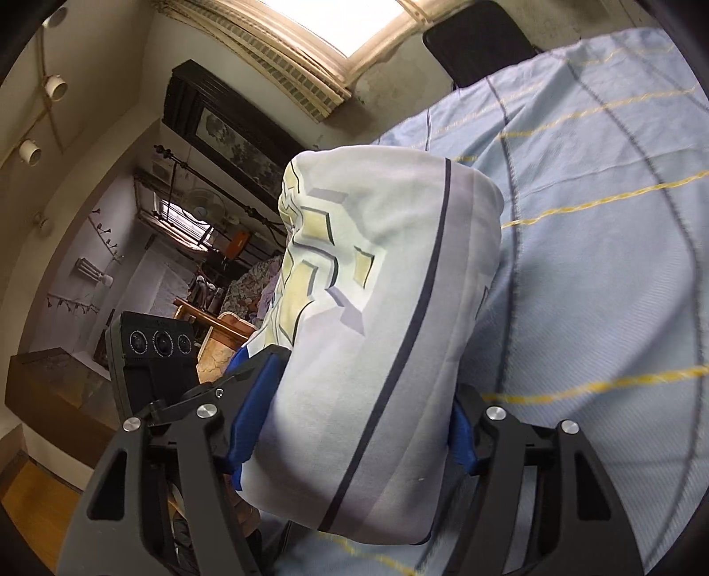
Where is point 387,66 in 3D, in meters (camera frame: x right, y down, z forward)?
(0.174, -1.083, 0.980)

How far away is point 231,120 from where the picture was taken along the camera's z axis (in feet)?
4.356

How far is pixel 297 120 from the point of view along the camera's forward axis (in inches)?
56.44

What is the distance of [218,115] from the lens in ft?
4.299

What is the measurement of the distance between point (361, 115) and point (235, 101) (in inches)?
31.39

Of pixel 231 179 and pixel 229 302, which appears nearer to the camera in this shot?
pixel 231 179

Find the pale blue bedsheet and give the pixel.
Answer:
[597,265]

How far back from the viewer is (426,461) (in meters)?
0.080

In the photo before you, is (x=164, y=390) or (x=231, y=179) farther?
(x=231, y=179)

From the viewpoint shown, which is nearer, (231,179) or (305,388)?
(305,388)

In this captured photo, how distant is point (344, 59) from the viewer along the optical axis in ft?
3.512

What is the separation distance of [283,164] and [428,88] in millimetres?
986

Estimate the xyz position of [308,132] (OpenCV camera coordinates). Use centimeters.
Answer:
(-26.6, -99.8, 149.7)

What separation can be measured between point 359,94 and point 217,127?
37.45 inches

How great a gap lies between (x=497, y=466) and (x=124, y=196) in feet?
13.398

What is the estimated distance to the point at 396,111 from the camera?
46.77 inches

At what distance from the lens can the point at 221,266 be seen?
3547 mm

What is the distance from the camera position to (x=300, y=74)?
97.5cm
